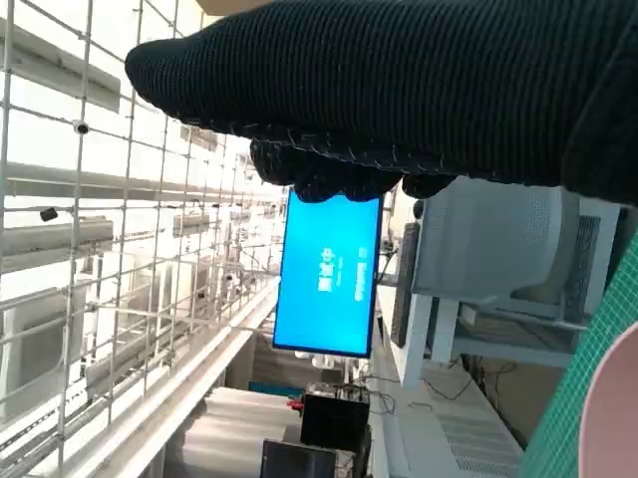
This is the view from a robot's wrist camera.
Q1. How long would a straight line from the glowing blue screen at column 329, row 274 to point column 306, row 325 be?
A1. approximately 0.19 metres

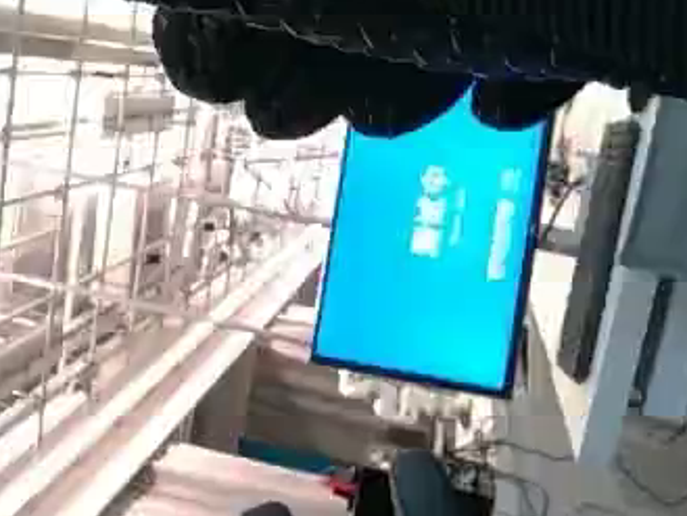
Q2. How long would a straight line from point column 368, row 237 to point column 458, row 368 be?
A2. approximately 0.26 metres

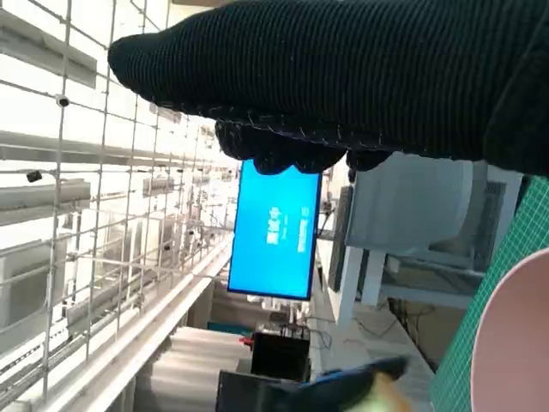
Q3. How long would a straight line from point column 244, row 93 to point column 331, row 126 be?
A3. approximately 0.02 metres

